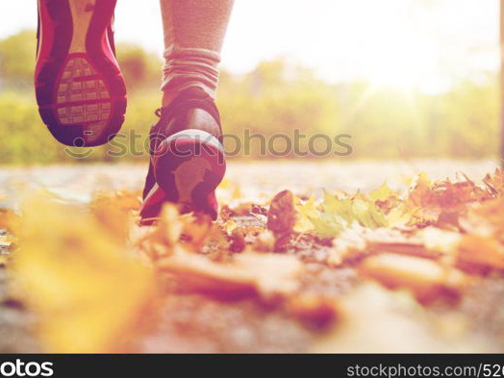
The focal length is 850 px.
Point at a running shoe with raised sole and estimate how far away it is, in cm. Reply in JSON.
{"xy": [79, 39], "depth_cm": 94.5}
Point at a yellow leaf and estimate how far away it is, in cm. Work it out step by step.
Location: (78, 277)
Opposite edges: (30, 196), (116, 348)
Span in the image = sqrt((116 - 30)^2 + (348 - 196)^2) = 175 px
Real span: about 11.9 cm
Distance = focal length * real span / span in the image = 850 * 11.9 / 175 = 57.8 cm
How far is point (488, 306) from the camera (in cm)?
61.9
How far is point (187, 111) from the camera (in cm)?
94.5
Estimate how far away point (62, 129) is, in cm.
97.8
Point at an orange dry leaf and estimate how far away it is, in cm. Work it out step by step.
Location: (235, 273)
Opposite edges: (158, 267), (296, 277)
Span in the image = sqrt((296 - 158)^2 + (277 - 267)^2) = 138 px
Real span: about 10.6 cm
Distance = focal length * real span / span in the image = 850 * 10.6 / 138 = 65.3 cm
